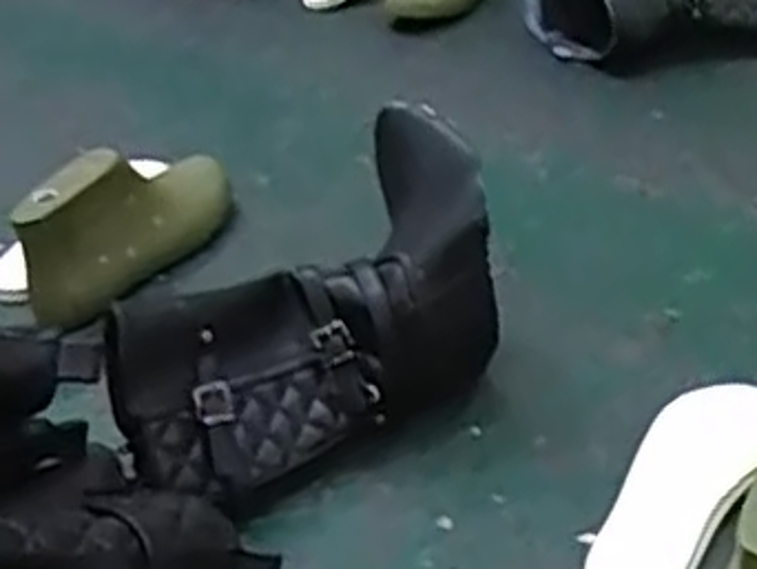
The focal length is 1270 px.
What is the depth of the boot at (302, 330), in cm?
65.5
